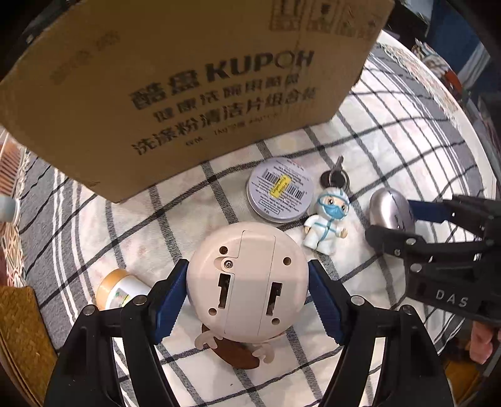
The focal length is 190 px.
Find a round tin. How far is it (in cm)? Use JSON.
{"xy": [279, 185], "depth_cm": 13.6}
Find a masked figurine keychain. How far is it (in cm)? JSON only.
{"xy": [322, 229], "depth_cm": 13.1}
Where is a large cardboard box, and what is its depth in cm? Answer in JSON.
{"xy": [129, 94], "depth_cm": 6.3}
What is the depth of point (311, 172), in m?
0.16
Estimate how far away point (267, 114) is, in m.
0.13
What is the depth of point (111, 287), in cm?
9.7
